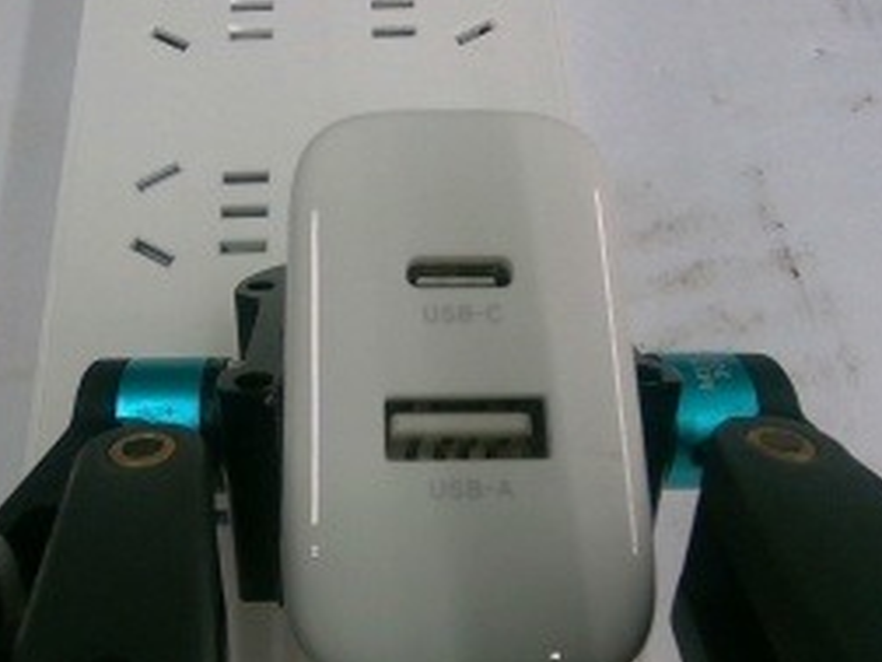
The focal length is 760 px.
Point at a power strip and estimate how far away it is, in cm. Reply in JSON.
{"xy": [239, 50], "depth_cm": 13.3}
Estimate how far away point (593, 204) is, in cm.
8.4
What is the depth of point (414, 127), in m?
0.076
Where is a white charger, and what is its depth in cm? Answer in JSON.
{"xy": [467, 541], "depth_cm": 7.3}
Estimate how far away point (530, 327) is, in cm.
8.0
